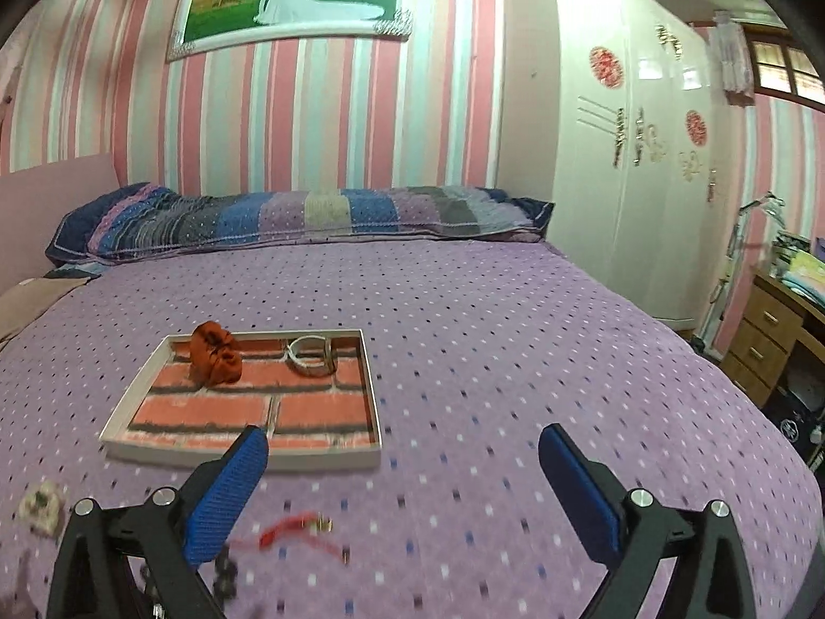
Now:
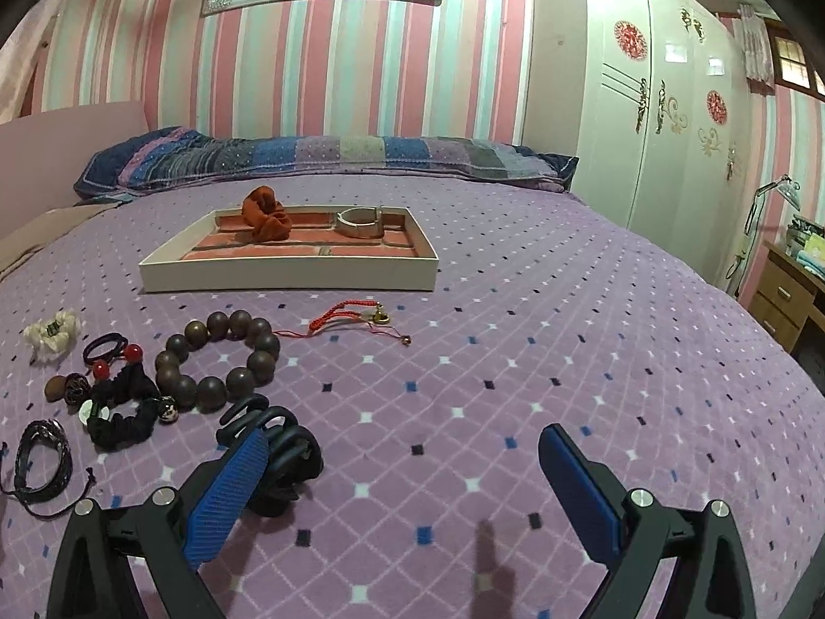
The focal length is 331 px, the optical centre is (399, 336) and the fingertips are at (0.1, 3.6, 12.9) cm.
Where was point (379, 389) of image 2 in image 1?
[321, 612]
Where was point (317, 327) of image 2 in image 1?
[267, 543]
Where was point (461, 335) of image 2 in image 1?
[399, 543]
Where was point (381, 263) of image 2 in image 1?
[322, 455]
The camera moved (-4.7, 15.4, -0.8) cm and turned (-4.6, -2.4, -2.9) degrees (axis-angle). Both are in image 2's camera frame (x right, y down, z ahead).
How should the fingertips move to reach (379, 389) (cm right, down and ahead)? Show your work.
In image 1: (321, 612)
Lens distortion: too large to triangulate
Estimated depth ≈ 20.2 cm
Right of the camera = (x - centre x) · depth / focal length = (379 - 399) · 20.2 / 331 = -1.2 cm
Down from the camera = (y - centre y) · depth / focal length = (389 - 336) · 20.2 / 331 = 3.2 cm
From the fingertips = (right, down, depth) - fingertips = (-1.2, 3.2, 20.2) - (0.1, 3.6, 12.9) = (-1.3, -0.4, 7.3) cm
Would closing now pinch that exact spot? no
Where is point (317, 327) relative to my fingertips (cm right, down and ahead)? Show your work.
In image 1: (267, 543)
Lens distortion: too large to triangulate
Estimated depth ≈ 24.2 cm
Right of the camera ≈ -6.2 cm
Down from the camera ≈ -0.6 cm
From the fingertips = (right, down, depth) - fingertips = (-6.2, -0.6, 24.2) - (0.1, 3.6, 12.9) = (-6.3, -4.2, 11.3) cm
Would closing now pinch that exact spot? no
